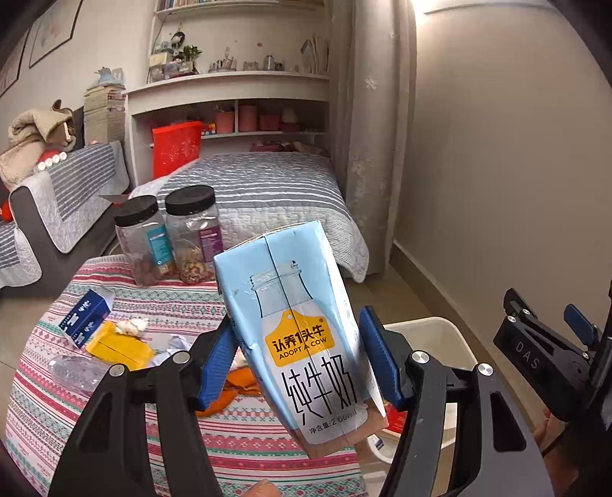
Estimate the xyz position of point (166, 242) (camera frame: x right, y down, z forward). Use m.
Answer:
(-0.249, -0.019, 0.384)

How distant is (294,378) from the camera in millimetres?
90

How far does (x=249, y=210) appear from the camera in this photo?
18.89 inches

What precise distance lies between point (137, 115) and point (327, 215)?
0.995 meters

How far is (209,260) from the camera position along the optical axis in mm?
404

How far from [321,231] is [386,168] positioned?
61.7 cm

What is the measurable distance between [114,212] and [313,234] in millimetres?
409

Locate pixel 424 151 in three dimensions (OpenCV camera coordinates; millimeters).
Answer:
(428, -355, 691)

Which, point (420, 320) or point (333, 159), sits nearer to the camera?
point (420, 320)

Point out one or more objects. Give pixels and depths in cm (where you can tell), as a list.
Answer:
- striped grey cover (260, 191): 50.5 cm
- pale blue milk carton (283, 275): 9.6 cm
- patterned table (57, 421)
- dark blue carton (86, 317)
- clear plastic bottle (77, 371)
- yellow packet (119, 348): 25.8 cm

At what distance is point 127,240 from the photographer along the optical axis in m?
0.328

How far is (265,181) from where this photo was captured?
21.30 inches

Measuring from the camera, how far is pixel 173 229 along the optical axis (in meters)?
0.358

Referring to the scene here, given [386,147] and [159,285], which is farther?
[386,147]

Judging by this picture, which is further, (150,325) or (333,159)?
(333,159)

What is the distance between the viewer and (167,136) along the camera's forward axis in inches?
24.43

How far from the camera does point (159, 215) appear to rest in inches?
14.33

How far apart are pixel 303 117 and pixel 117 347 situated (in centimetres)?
127.7
